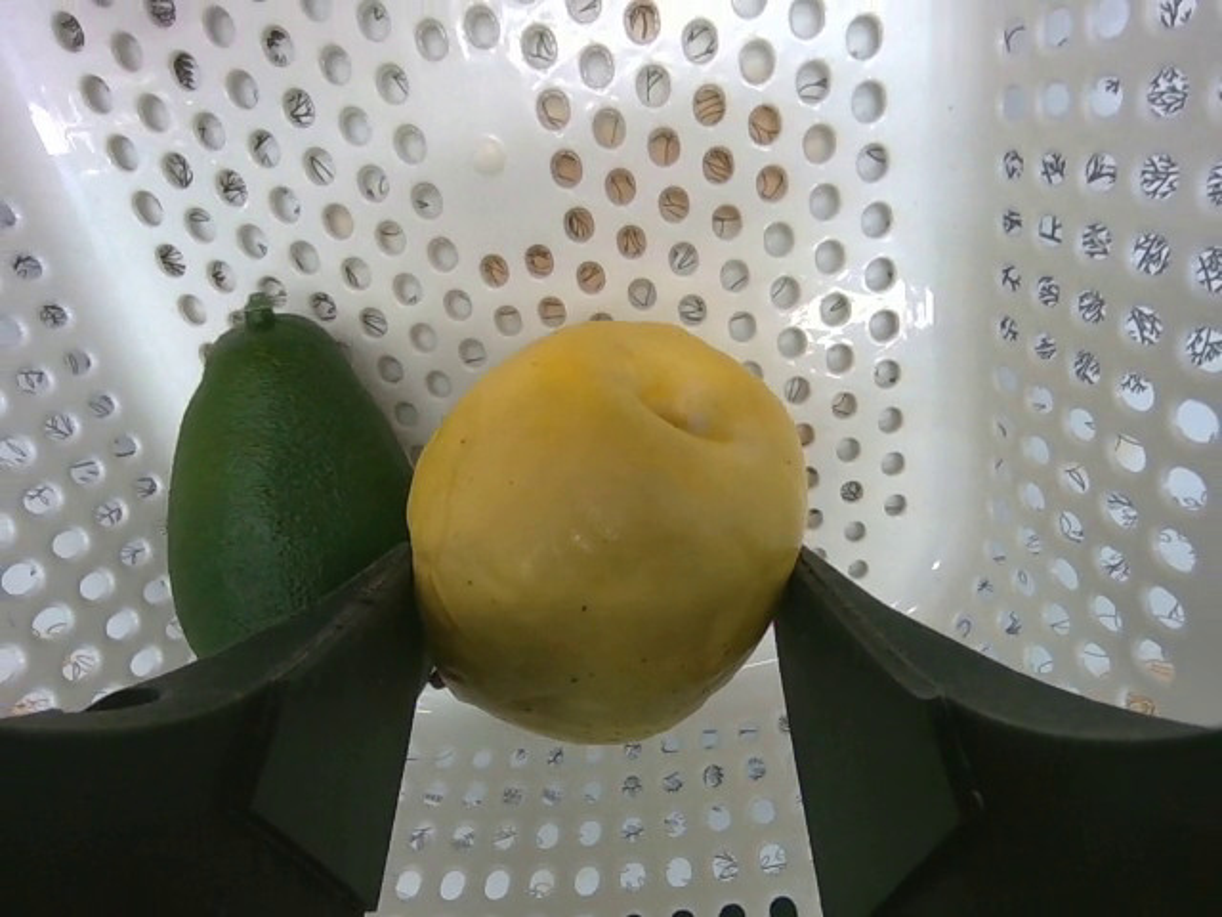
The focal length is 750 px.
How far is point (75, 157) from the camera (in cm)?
16.4
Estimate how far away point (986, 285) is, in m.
0.161
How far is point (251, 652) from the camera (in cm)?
9.0
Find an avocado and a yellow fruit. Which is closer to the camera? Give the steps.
Avocado: at (277, 480), depth ≈ 14.7 cm
Yellow fruit: at (608, 528), depth ≈ 10.9 cm
Comparison: 10.9 < 14.7
Answer: yellow fruit
